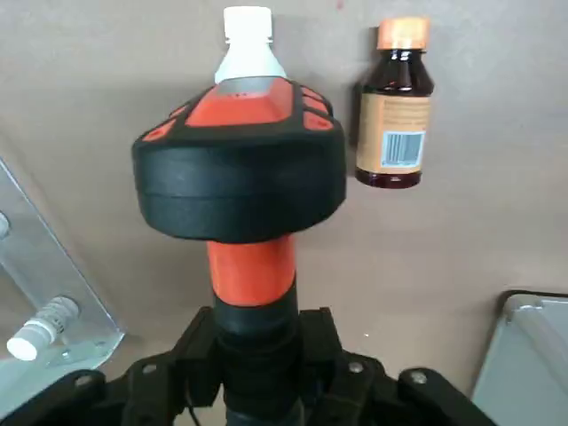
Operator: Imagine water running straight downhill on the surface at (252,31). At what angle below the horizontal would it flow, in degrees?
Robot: 12
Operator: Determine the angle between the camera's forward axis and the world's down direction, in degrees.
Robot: 26
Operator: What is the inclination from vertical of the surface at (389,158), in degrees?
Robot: 86
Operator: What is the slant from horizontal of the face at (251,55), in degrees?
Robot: 28
